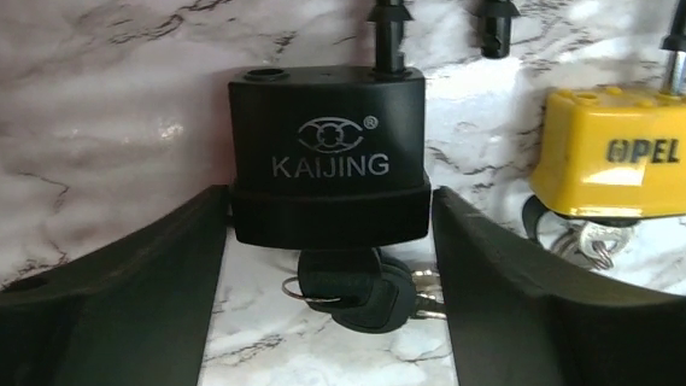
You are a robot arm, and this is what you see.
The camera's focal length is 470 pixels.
By my estimate, the yellow OPEL padlock at <625, 150> is 5.4in from the camera.
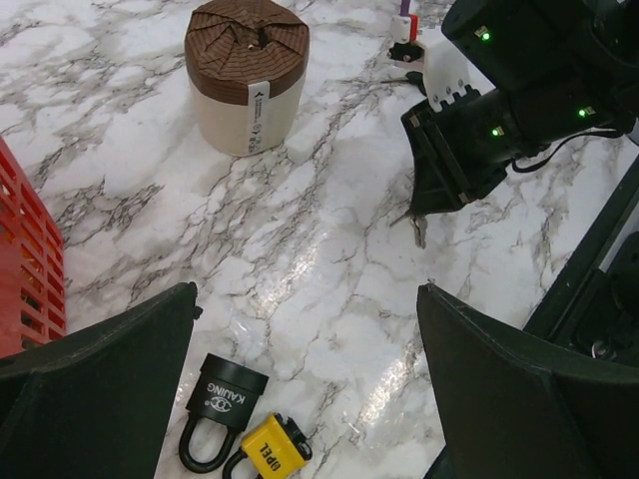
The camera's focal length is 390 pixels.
By my estimate, the black padlock at <227, 391> is 12.5in from the camera.
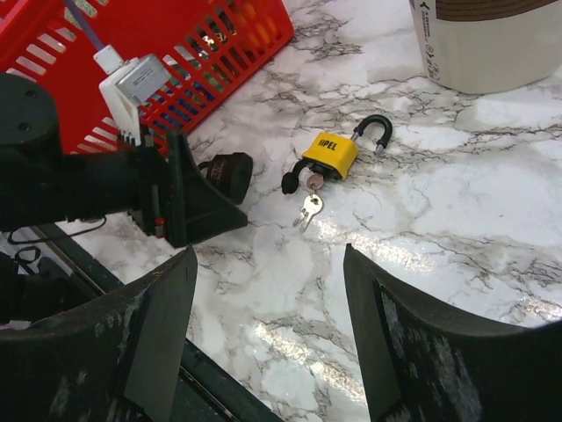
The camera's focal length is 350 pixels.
By my estimate, the black padlock at <229, 171> is 15.4in from the camera.
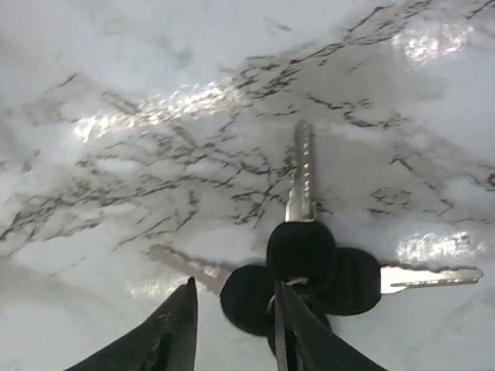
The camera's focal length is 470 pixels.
By my estimate, the key at <300, 245> is 6.8in from the camera.
